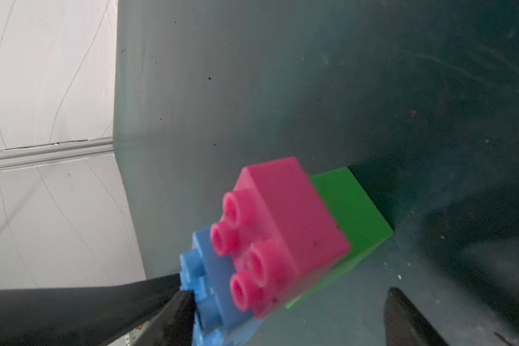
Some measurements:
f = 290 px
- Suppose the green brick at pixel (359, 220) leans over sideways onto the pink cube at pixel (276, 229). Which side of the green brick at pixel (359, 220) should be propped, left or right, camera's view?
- left
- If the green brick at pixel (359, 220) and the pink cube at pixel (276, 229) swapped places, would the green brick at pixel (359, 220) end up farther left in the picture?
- yes
